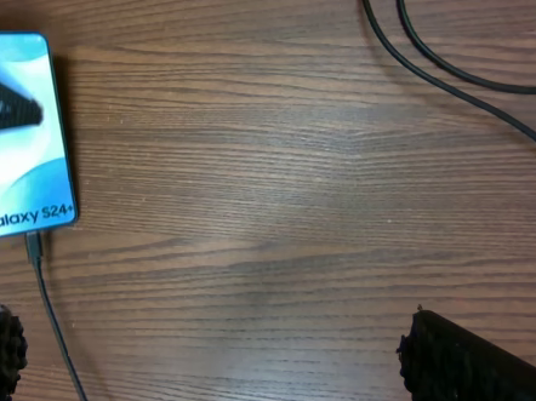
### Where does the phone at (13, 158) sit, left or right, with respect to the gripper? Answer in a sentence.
To reach the phone at (13, 158), the hand has to go left.

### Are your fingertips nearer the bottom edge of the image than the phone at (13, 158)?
Yes.

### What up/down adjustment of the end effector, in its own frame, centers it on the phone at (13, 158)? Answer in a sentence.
For the arm to point straight at the phone at (13, 158), its up/down shift in the gripper's own frame is 0.04m down.

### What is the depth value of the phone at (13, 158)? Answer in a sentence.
The estimated depth of the phone at (13, 158) from the camera is 0.32m.

